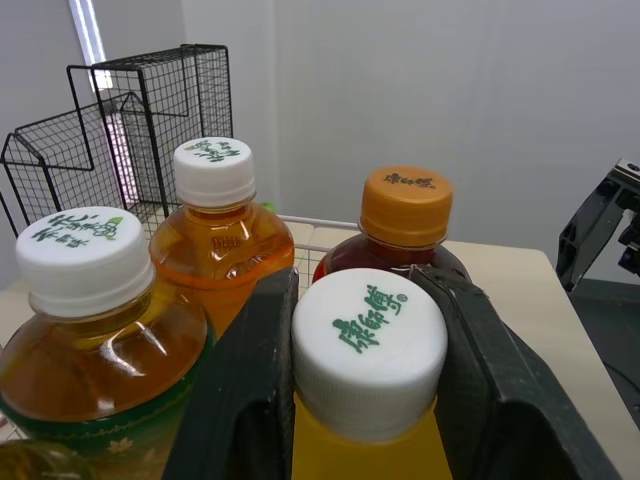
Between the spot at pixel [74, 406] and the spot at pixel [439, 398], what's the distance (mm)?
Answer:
Best guess: 93 millimeters.
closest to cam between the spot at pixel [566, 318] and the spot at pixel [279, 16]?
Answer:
It's the spot at pixel [566, 318].
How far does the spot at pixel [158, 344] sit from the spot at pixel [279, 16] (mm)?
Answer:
Roughly 1255 millimeters in a straight line.
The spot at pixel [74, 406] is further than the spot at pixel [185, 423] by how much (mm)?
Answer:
The spot at pixel [74, 406] is 48 millimeters farther back.
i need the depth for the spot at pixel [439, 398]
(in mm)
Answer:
Approximately 78 millimeters.
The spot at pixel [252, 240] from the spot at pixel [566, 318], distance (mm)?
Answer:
Straight line: 499 millimeters.
